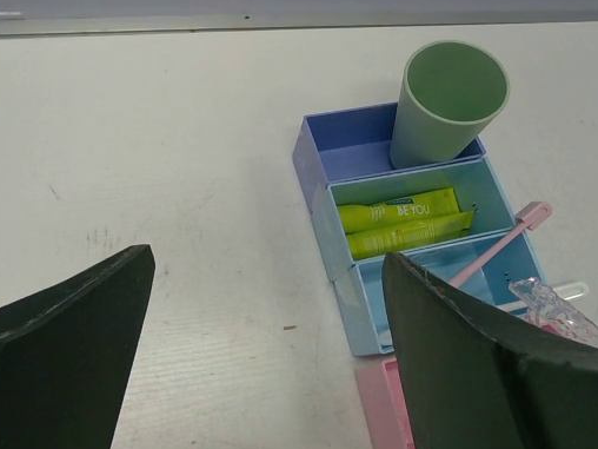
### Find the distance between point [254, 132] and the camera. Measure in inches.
Approx. 19.6 inches

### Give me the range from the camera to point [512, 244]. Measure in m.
Approx. 0.437 meters

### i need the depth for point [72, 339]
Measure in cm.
Approx. 9.4 centimeters

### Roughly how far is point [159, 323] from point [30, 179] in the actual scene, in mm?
Approx. 188 millimeters

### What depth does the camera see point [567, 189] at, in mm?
Approx. 556 millimeters

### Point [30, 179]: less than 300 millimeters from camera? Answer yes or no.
No

